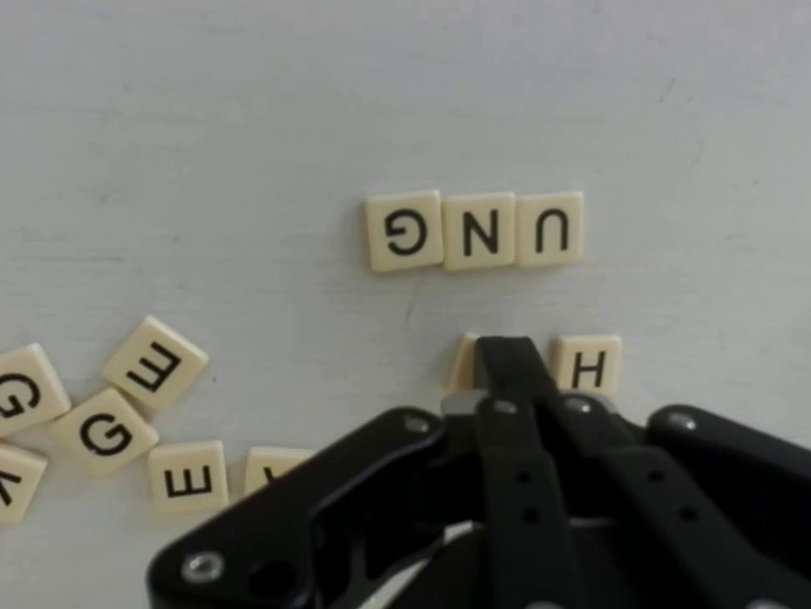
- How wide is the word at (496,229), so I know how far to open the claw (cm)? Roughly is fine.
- It's about 2 cm across.
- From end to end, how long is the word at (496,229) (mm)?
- 56 mm or so.
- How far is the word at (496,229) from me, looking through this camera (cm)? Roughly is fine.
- I'd say 16 cm.
